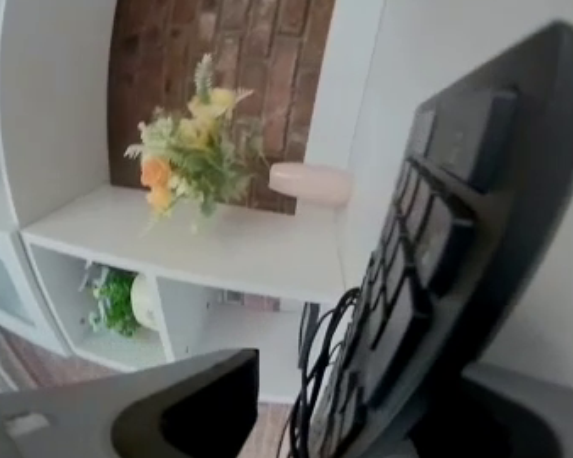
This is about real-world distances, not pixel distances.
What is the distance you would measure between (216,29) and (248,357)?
23.78 inches

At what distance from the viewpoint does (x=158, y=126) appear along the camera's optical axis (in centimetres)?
28.7

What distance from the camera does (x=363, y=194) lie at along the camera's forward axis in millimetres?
311

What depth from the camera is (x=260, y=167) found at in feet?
1.88

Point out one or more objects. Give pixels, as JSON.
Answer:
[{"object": "coiled black cable", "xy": [305, 440]}]

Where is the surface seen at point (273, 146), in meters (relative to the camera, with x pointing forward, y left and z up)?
(0.549, 0.030, 0.179)

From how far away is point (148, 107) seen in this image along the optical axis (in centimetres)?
53.4

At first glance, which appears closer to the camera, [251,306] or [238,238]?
[238,238]

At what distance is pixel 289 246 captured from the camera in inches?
15.52

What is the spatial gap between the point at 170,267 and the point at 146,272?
0.118 feet

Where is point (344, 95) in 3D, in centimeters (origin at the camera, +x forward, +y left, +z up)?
(41.1, -9.7, 23.5)

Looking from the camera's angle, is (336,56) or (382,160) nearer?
(382,160)

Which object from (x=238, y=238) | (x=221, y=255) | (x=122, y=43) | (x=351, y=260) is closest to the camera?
(x=351, y=260)

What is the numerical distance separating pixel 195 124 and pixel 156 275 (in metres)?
0.20

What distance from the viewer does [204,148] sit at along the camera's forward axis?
319 millimetres

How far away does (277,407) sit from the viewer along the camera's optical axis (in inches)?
39.79

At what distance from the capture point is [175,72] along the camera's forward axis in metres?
0.50

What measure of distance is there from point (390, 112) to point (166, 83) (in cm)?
49.8
